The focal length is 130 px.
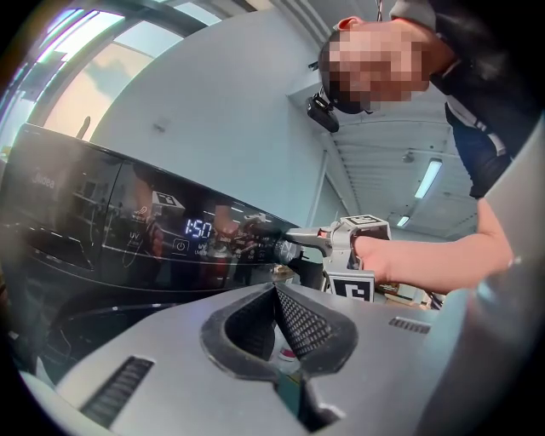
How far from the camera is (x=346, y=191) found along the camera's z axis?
3.248m

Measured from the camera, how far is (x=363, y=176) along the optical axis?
262.8 centimetres

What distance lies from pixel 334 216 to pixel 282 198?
93.50 inches

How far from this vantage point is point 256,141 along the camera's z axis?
1059 mm

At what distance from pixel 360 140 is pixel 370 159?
56.2cm

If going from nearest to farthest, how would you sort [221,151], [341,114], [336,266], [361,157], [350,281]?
1. [350,281]
2. [336,266]
3. [221,151]
4. [341,114]
5. [361,157]

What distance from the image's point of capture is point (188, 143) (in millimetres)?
685

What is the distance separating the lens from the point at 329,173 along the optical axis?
8.218 ft

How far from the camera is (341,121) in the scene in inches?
59.86

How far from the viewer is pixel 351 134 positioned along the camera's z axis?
168.9 cm

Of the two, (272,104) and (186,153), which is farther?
(272,104)

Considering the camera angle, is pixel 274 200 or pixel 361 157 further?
pixel 361 157

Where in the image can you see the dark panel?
(93, 213)

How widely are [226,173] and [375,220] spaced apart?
3.202 feet

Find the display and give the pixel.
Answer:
(197, 227)

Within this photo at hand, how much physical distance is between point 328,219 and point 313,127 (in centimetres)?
203.9

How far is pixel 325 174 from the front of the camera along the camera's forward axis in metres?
2.503

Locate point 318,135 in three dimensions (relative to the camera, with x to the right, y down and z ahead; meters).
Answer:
(0.716, -1.304, 1.759)

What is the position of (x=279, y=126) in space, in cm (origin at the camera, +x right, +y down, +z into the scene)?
(6.9, -99.9, 121.8)
